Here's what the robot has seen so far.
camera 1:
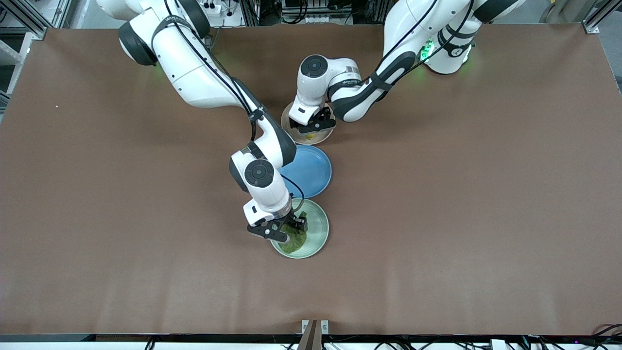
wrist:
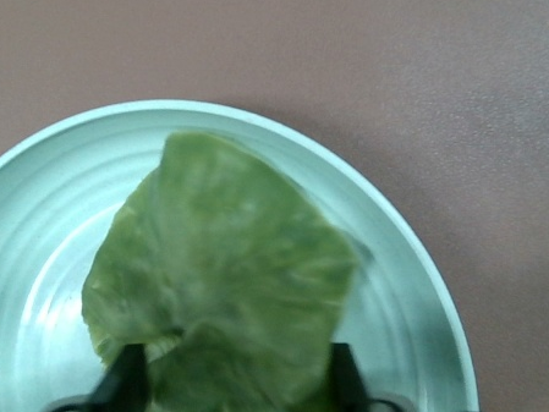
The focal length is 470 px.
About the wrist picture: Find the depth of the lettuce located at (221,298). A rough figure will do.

Its depth is about 15 centimetres.

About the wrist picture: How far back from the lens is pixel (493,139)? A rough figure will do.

It's about 16 centimetres away.

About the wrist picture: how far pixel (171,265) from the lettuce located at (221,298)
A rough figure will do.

Around 2 centimetres.

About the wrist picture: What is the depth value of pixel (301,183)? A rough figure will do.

That's 15 centimetres.

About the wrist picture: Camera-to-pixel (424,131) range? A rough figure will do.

Depth: 17 centimetres.

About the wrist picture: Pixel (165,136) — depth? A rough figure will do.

Depth: 16 centimetres.

